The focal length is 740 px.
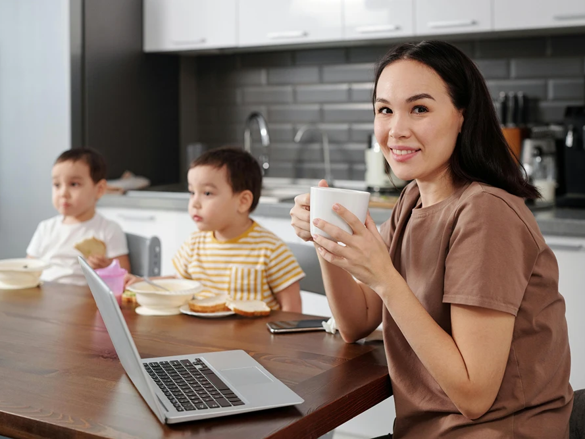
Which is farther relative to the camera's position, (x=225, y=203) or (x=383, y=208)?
(x=383, y=208)

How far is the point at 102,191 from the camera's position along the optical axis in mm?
2620

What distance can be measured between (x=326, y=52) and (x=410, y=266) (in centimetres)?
252

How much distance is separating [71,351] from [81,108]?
2261mm

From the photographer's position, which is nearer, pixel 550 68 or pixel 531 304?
pixel 531 304

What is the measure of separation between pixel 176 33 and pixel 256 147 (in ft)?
2.32

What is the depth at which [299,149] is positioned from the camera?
12.4 feet

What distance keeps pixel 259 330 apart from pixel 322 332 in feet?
0.42

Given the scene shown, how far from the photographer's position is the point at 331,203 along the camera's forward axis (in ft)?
3.60

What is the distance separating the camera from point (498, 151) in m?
1.27

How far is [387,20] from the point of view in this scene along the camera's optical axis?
311 cm

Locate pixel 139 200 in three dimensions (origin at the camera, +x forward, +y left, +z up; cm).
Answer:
(333, 69, 9)

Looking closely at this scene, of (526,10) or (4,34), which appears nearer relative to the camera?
(526,10)

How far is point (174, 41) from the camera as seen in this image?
3.60 m

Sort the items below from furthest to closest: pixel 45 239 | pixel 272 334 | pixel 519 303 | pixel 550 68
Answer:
1. pixel 550 68
2. pixel 45 239
3. pixel 272 334
4. pixel 519 303

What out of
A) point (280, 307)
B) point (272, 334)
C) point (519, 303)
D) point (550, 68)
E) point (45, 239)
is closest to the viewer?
point (519, 303)

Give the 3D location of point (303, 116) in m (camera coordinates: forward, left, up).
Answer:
(3.75, -0.05, 0.52)

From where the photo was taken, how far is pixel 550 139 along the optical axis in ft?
9.99

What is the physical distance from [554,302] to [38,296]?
1211mm

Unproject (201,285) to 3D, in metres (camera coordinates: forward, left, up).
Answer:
(1.69, 0.21, -0.15)

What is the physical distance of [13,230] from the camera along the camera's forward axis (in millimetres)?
3502

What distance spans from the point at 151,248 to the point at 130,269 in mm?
170

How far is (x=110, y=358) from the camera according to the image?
4.29 feet
